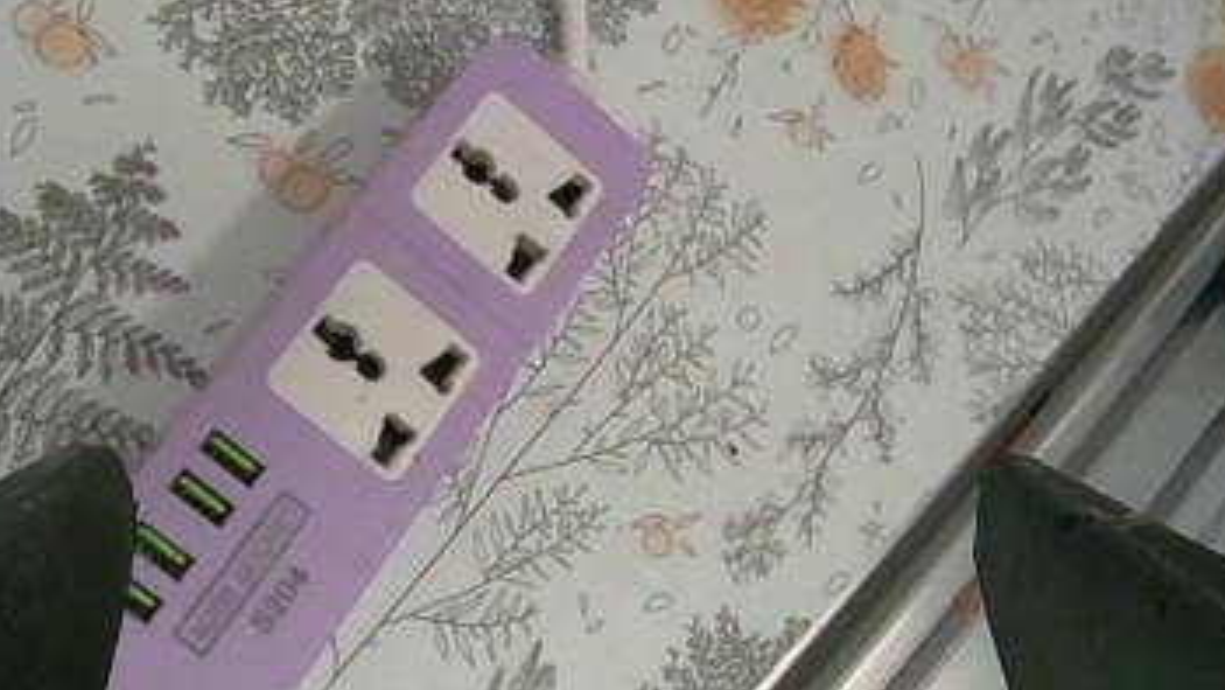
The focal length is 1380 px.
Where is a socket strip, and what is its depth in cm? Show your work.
Position in the image: (281, 492)
Edge pixels: (257, 323), (453, 463)
Span in the image = sqrt((453 - 257)^2 + (463 - 323)^2) = 241 px
Actual span: about 4.9 cm
Depth = focal length * actual span / span in the image = 1380 * 4.9 / 241 = 28.1 cm
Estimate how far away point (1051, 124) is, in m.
0.408
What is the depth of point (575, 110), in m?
0.307
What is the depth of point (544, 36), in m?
0.343
